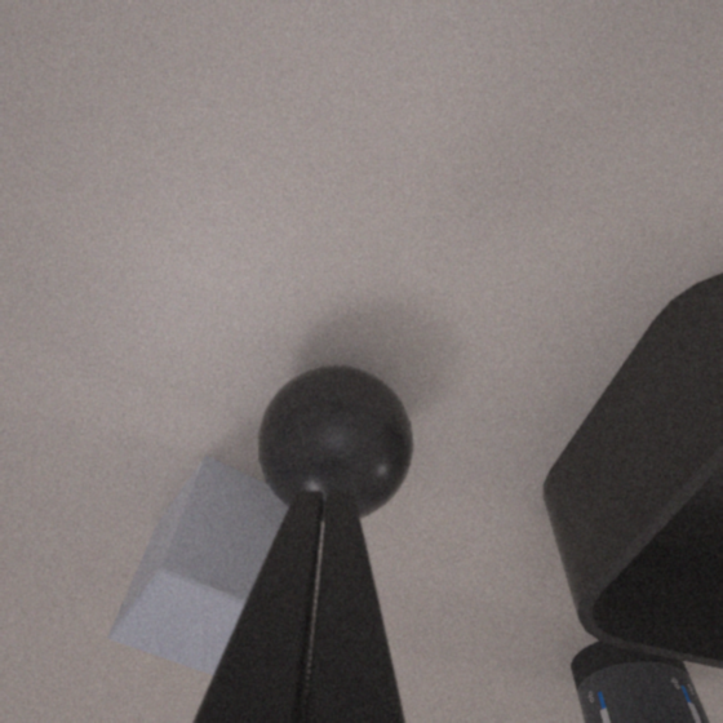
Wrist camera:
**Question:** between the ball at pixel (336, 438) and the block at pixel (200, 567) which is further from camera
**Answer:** block

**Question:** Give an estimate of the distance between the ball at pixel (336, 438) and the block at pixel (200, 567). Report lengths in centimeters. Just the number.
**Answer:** 8.3

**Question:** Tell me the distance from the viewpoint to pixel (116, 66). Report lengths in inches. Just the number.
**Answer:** 6.3

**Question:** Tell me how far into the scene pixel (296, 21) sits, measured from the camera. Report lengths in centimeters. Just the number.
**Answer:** 15.1

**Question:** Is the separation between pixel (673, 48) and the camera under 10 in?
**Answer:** yes

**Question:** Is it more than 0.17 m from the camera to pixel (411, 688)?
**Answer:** yes

